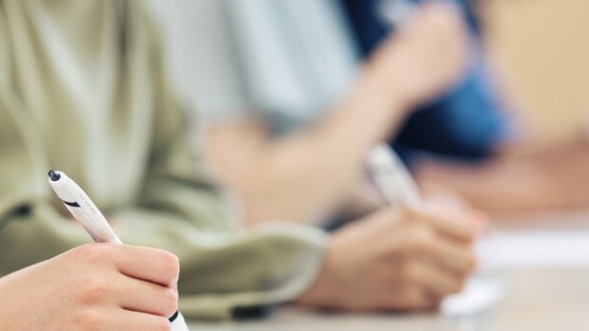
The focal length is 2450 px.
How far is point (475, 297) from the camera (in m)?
2.05
